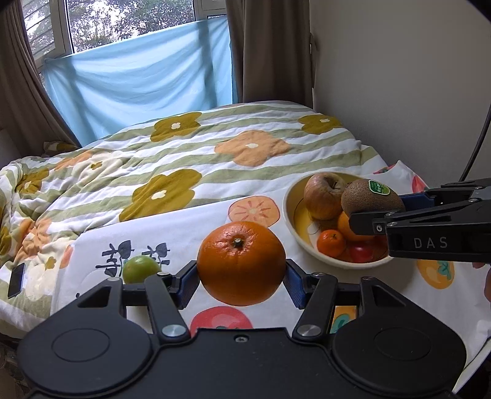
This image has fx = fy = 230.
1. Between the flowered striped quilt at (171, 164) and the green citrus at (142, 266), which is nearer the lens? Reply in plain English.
The green citrus, it seems.
